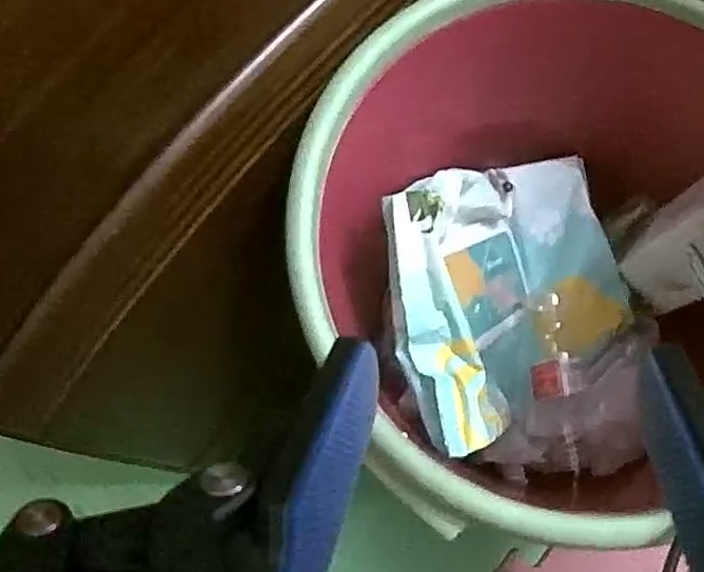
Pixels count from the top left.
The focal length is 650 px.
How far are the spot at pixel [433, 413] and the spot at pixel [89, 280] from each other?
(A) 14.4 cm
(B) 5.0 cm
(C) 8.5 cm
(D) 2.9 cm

(A)

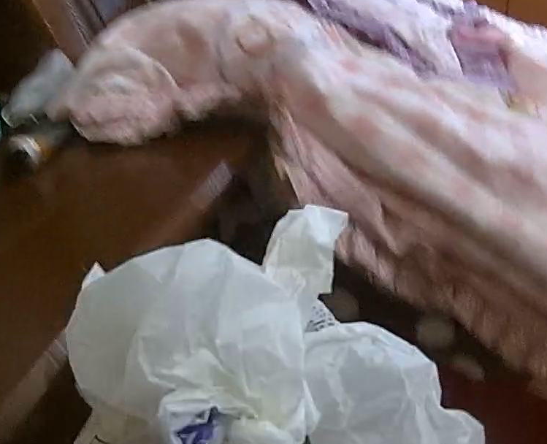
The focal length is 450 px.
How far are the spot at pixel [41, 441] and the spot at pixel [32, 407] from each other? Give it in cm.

1.3 cm

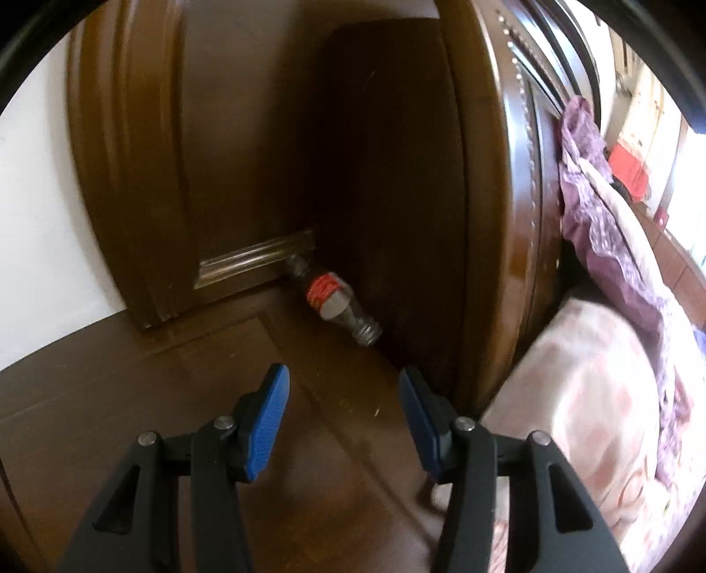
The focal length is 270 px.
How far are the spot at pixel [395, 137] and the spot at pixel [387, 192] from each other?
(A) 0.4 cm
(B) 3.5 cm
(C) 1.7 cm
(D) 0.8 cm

(B)

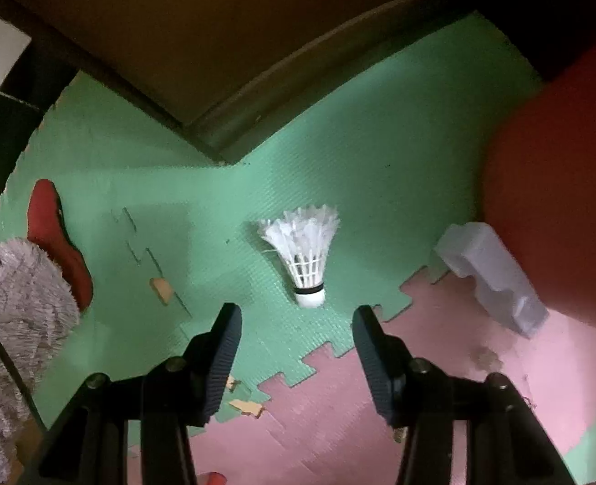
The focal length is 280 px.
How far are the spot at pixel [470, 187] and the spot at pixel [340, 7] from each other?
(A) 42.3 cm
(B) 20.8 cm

(B)

